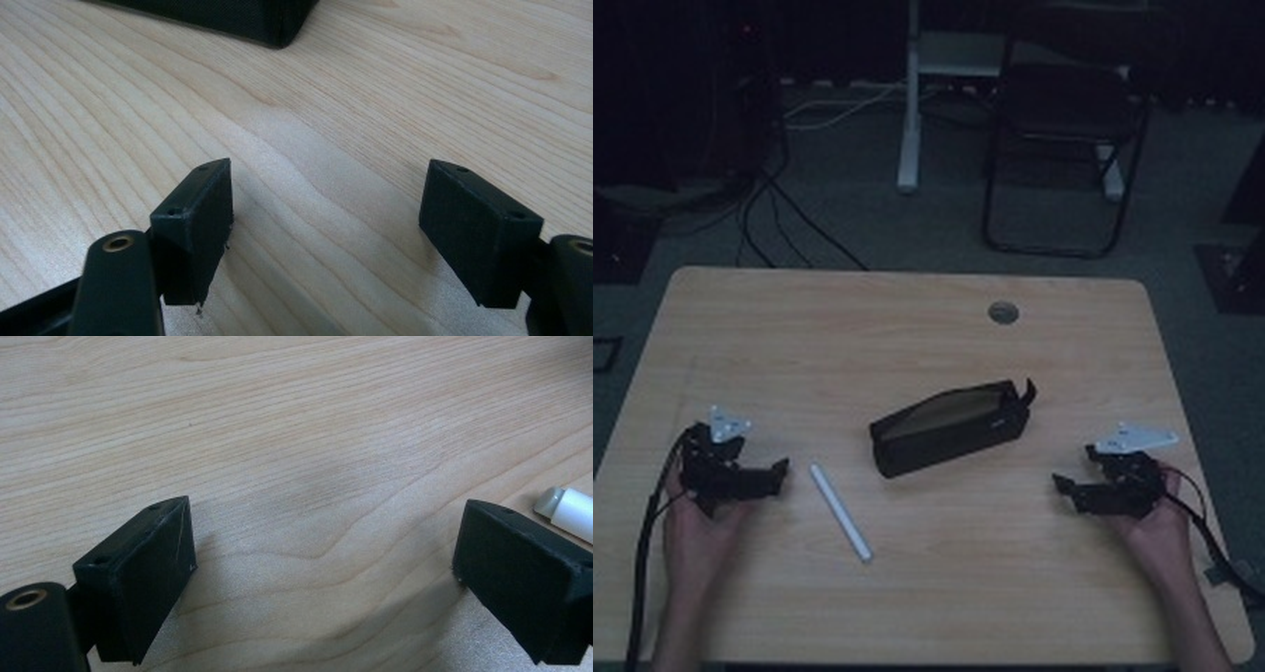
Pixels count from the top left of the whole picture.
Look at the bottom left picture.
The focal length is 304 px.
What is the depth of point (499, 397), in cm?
13.0
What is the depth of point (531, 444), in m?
0.119
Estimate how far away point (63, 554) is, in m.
0.099
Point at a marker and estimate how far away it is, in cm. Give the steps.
Pixel: (568, 507)
Opposite edges: (561, 529), (579, 492)
Span in the image = √((579 − 561)² + (529 − 492)²) = 41 px
Real span ≈ 1.3 cm
Distance = focal length × real span ÷ span in the image = 304 × 1.3 ÷ 41 = 9.6 cm
